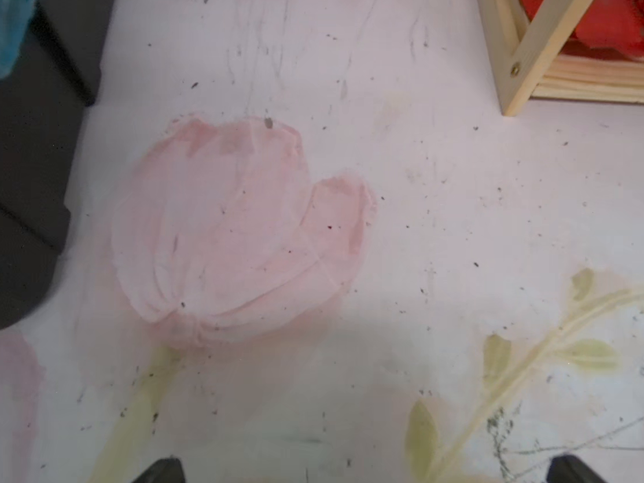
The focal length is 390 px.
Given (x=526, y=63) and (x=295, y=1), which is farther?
(x=295, y=1)

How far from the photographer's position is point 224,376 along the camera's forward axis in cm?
15.1

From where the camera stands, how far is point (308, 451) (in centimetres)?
14.1

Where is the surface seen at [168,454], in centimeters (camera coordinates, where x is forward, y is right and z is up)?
(14.1, -5.3, -7.0)

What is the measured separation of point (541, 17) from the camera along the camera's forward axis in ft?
0.56

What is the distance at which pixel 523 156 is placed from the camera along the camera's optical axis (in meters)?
0.20

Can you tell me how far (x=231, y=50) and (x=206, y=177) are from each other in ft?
0.24

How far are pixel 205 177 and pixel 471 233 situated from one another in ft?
0.41

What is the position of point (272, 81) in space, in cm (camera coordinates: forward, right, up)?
(21.0, -2.4, 7.7)

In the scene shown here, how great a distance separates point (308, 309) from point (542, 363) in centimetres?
10.1

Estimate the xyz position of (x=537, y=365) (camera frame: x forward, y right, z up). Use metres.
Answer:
(0.153, 0.092, -0.049)

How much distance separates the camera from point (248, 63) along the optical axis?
0.21m

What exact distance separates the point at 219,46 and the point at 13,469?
19.1 centimetres

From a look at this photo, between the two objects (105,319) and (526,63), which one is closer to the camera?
(105,319)

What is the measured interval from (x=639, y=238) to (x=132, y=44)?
0.27m

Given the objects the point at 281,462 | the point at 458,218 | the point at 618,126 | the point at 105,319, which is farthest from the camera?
the point at 618,126

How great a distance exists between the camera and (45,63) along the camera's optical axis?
15.8cm

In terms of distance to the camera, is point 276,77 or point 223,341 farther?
point 276,77

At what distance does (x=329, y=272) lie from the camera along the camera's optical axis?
0.17 m

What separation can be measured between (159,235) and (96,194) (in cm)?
3.3

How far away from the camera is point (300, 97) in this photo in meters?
0.21

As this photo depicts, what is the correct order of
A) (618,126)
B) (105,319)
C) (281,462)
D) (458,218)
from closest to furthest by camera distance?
(281,462)
(105,319)
(458,218)
(618,126)

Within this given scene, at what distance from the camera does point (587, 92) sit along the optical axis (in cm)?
18.9
